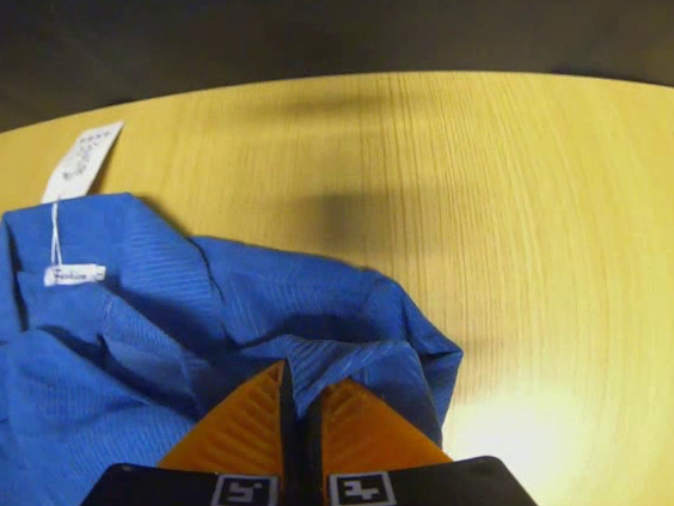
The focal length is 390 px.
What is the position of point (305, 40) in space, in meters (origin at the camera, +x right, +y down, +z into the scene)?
(-0.016, -0.147, 0.199)

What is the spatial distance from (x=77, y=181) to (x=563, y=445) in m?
0.36

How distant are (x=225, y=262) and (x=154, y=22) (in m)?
0.17

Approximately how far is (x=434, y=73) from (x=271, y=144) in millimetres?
128

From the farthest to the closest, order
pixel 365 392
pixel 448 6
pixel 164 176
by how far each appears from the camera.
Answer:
pixel 164 176
pixel 448 6
pixel 365 392

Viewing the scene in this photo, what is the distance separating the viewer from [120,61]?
0.20 m

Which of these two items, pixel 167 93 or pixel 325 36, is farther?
pixel 167 93

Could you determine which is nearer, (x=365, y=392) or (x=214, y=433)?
(x=214, y=433)

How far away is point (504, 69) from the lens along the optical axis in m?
0.23

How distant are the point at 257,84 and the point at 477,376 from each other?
0.826 ft

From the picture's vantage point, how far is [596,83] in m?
0.22

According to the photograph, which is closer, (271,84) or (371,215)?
(371,215)

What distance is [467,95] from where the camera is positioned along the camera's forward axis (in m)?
0.22

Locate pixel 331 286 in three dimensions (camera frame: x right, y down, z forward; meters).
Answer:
(-0.002, 0.019, 0.187)

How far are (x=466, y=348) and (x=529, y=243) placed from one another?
0.07 metres

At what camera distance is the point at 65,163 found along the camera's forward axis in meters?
0.23

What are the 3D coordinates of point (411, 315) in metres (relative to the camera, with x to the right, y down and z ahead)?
(0.036, 0.034, 0.177)

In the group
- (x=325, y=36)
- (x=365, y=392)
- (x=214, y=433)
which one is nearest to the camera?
(x=214, y=433)

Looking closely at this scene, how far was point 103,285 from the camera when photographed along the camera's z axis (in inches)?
7.60

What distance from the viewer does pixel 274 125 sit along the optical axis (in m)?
0.23

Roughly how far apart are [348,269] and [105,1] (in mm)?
218

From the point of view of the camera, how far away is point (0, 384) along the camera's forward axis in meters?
0.17

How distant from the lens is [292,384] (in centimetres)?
13.1
